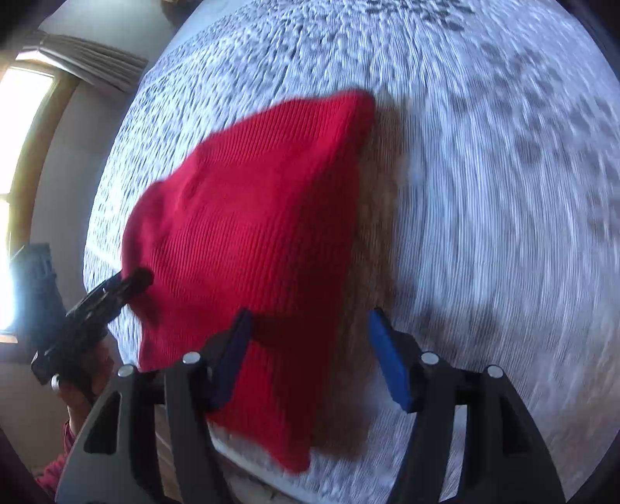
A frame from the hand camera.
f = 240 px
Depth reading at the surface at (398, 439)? The surface at (398, 439) sits about 13.2 centimeters away.
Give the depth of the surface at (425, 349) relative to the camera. Roughly 13.5 centimeters from the viewpoint.
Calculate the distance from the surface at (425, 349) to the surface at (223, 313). roughly 14.0 centimeters
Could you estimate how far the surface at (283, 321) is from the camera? 14.1 centimeters or so.
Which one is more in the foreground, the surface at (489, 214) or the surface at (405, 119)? It's the surface at (489, 214).
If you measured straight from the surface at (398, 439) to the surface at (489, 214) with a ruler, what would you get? approx 17.8 centimeters
